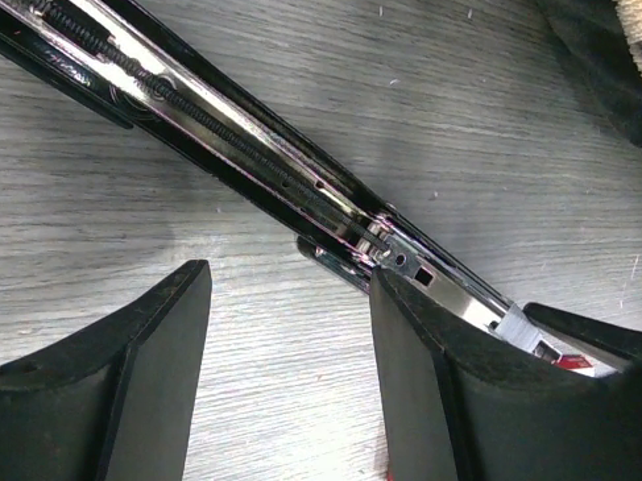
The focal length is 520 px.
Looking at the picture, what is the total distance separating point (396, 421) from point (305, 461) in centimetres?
12.2

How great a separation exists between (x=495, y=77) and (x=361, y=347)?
12.5 centimetres

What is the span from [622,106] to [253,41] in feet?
0.542

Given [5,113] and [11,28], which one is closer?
[11,28]

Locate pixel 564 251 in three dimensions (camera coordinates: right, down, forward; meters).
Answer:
(0.133, 0.005, 0.290)

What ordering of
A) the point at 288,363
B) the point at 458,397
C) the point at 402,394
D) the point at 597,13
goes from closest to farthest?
the point at 458,397
the point at 402,394
the point at 597,13
the point at 288,363

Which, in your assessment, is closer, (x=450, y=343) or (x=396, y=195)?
(x=450, y=343)

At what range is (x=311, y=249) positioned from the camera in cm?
18.6

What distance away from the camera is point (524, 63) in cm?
21.9

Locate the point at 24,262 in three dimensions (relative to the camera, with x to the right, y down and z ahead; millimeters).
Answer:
(-80, 6, 136)

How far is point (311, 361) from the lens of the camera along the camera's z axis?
210 mm

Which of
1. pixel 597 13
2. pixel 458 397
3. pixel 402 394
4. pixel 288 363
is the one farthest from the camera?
pixel 288 363

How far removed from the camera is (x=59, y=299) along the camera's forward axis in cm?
14.5

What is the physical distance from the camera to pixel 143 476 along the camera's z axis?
0.319ft

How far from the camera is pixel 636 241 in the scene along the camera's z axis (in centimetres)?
33.5

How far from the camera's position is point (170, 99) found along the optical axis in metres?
0.119

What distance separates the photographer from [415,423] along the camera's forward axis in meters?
0.103

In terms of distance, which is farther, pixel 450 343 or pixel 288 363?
pixel 288 363

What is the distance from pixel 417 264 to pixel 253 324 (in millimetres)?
62

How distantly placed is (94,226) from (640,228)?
0.324 meters

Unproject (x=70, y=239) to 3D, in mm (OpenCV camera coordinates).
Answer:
(-70, 0, 140)

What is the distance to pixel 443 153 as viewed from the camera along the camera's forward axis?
21.1 centimetres

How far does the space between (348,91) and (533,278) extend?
0.540ft
